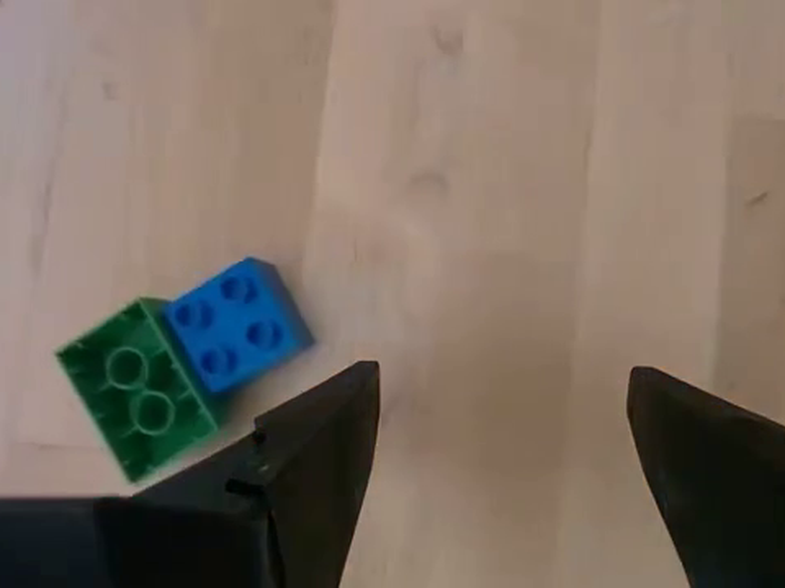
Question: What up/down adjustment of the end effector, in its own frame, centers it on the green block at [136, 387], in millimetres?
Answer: Down 24 millimetres

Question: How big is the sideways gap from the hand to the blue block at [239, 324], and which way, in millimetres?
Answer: Left 78 millimetres

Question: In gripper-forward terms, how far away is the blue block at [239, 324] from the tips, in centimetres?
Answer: About 5.0 centimetres

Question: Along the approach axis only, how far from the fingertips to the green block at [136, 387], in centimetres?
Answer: About 4.3 centimetres

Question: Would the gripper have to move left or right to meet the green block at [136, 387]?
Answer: Left

